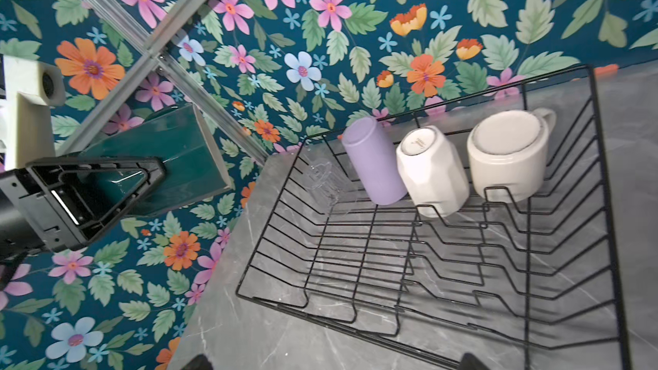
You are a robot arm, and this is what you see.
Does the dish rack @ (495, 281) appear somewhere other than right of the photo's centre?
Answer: no
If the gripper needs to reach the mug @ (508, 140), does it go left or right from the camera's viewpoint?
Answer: right
